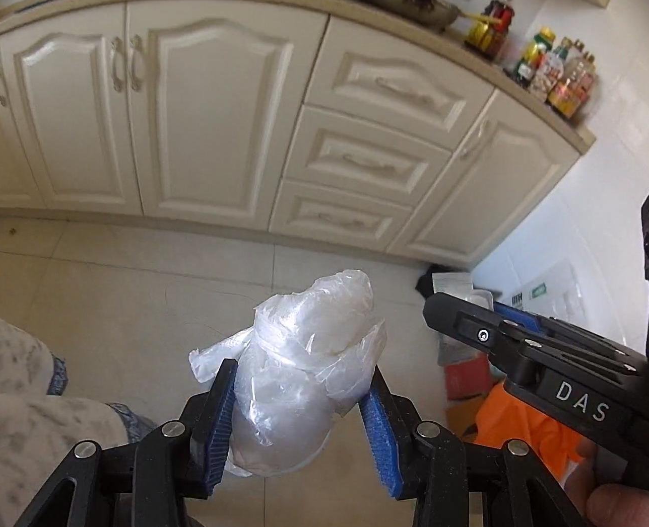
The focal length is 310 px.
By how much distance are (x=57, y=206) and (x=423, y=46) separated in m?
1.106

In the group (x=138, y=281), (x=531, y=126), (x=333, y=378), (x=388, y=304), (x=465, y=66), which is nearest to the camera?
(x=333, y=378)

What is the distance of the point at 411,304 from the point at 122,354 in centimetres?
92.0

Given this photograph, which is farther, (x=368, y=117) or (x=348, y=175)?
(x=348, y=175)

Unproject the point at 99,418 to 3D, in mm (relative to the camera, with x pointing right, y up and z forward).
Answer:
(-192, -128, 201)

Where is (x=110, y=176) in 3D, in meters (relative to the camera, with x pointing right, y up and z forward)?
(-0.582, 0.256, 0.723)

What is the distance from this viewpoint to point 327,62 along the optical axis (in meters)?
0.548

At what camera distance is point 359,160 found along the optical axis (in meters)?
0.765

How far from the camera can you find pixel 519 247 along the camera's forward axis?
0.968m

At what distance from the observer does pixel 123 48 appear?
0.445 m

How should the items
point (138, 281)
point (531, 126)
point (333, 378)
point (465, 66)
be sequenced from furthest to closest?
point (138, 281) → point (531, 126) → point (465, 66) → point (333, 378)

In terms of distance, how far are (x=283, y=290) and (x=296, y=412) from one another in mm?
869

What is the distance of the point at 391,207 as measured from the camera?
904 mm

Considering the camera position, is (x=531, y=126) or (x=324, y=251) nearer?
(x=531, y=126)

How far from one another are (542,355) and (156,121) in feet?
2.579

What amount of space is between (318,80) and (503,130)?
0.463 metres

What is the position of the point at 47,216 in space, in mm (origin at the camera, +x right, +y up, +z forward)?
(-938, 192, 789)

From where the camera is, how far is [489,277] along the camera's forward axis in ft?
3.615

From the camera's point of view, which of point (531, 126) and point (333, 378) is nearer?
point (333, 378)

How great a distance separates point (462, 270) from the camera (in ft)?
3.964

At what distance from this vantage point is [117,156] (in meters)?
0.673

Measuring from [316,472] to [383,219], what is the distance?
72.7 cm

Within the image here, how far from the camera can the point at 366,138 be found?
0.710 m
